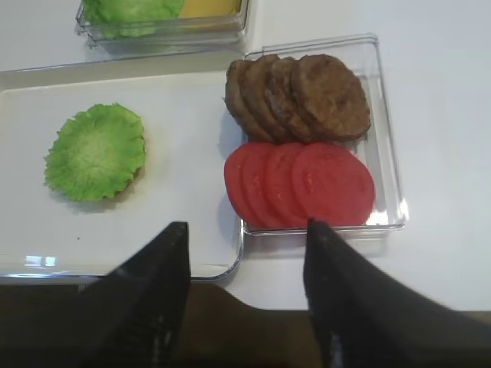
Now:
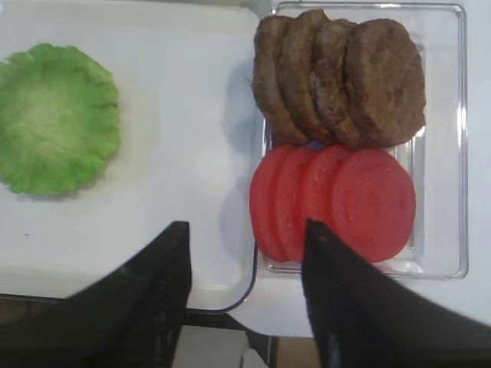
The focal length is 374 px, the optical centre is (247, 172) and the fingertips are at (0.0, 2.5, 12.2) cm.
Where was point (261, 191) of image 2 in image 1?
[233, 173]
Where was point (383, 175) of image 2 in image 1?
[338, 163]
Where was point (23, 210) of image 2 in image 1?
[77, 220]
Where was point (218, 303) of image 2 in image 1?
[213, 272]
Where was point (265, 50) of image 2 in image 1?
[232, 77]
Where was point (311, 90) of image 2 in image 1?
[266, 99]
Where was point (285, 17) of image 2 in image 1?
[250, 60]
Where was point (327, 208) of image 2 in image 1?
[289, 184]
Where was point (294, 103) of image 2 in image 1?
[254, 107]
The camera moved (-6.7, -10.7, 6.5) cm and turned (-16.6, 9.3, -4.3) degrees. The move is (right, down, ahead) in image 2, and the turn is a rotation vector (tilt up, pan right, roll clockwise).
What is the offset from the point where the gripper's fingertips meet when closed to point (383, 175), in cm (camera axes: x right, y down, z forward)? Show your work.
Match in image 1: (338, 163)
Lens distortion: small
Without the rotation = (338, 163) rotated by (16.6, -9.3, 4.3) degrees = (283, 57)
Parallax in y = 57 - 175 = -118 px
Pixels from centre = 57 - 172 = -115 px
Depth = (focal length * move down - pixels from centre * move ahead) / parallax = (374 * (-10.7) - (-115) * 6.5) / (-118) = (-4001.8 - (-747.5)) / (-118) = -3254.3 / (-118) = 27.6 cm
Right of the camera = (x - centre x) * depth / focal length = (383 - 247) * 27.6 / 374 = 10.0 cm
Down from the camera = (y - centre y) * depth / focal length = (175 - 172) * 27.6 / 374 = 0.2 cm
From the fingertips = (right, down, depth) - fingertips = (10.0, 0.2, 27.6) - (0.0, 2.5, 12.2) = (10.0, -2.3, 15.4) cm
Between the fingers? no
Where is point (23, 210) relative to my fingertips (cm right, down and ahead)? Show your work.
Match in image 1: (77, 220)
Lens distortion: small
Without the rotation = (77, 220) rotated by (16.6, -9.3, 4.3) degrees = (-5, 93)
Parallax in y = 93 - 210 = -117 px
Pixels from centre = 93 - 172 = -79 px
Depth = (focal length * move down - pixels from centre * move ahead) / parallax = (374 * (-10.7) - (-79) * 6.5) / (-117) = (-4001.8 - (-513.5)) / (-117) = -3488.3 / (-117) = 29.8 cm
Right of the camera: about -17.7 cm
Down from the camera: about 3.0 cm
From the fingertips = (right, down, depth) - fingertips = (-17.7, 3.0, 29.8) - (0.0, 2.5, 12.2) = (-17.7, 0.5, 17.6) cm
Between the fingers? no
